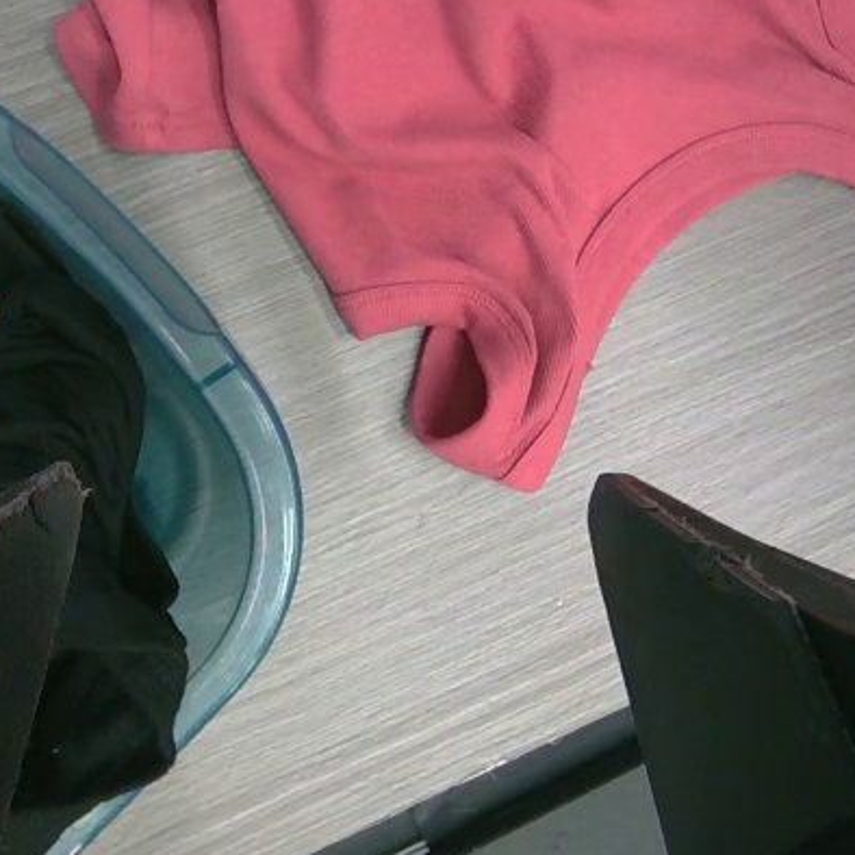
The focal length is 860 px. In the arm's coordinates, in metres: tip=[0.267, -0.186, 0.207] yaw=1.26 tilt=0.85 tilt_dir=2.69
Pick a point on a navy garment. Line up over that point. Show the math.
Navy garment: pixel (44, 393)
Going straight down, the gripper lands at: (288, 429)
Error right in the image ≈ -0.072 m
Error up in the image ≈ 0.012 m
Image right, in the arm's axes = (cos(yaw), sin(yaw)) = (cos(1.26), sin(1.26)) = (0.306, 0.952)
Image up, in the arm's axes = (-sin(yaw), cos(yaw)) = (-0.952, 0.306)
Move = error right × image right + error up × image up = -0.072 × (0.306, 0.952) + 0.012 × (-0.952, 0.306) = (-0.033, -0.065) m
Target = tip + move = (0.267, -0.186) + (-0.033, -0.065) = (0.234, -0.251) m
Distance to move = √((-0.033)² + (-0.065)²) = 0.073 m
Lined up to begin with (within 0.02 m)? 0.073 ≥ 0.02, so no
